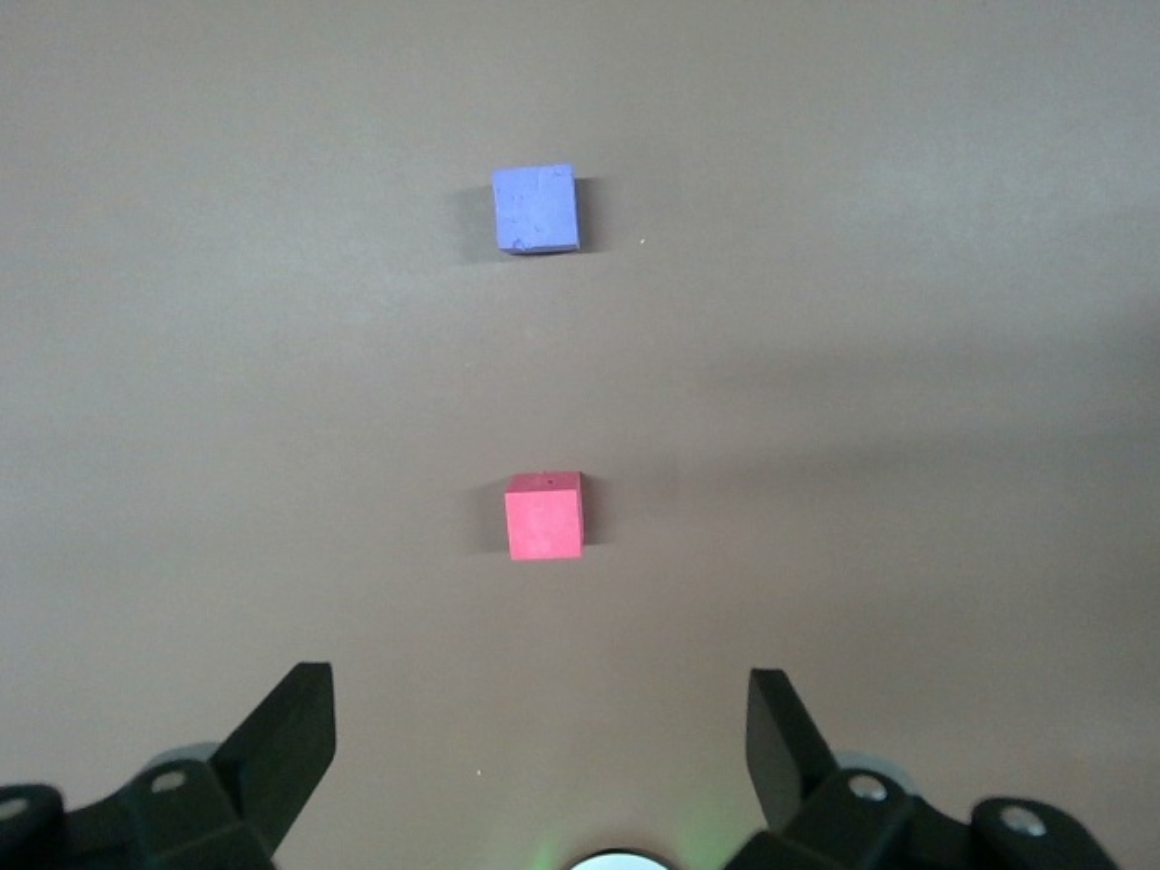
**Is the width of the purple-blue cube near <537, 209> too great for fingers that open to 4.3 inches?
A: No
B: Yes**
A

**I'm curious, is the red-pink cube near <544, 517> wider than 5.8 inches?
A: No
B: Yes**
A

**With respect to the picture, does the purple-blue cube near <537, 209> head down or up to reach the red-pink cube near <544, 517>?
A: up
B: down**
B

